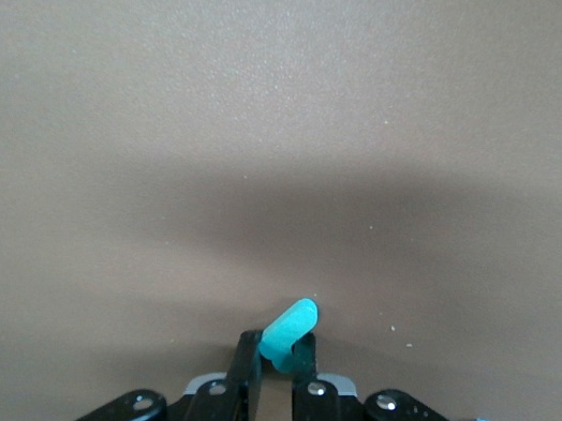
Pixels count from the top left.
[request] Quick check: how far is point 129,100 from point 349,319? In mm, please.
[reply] Roughly 113 millimetres in a straight line.
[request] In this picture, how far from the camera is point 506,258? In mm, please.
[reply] It's about 148 millimetres away.
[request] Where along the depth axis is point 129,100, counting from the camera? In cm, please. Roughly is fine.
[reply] Approximately 15 centimetres.
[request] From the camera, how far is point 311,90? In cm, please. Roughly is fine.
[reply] The camera is 14 centimetres from point 311,90.
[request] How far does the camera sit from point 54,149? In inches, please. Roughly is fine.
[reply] 6 inches, roughly.
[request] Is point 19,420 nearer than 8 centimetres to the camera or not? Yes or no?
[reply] No
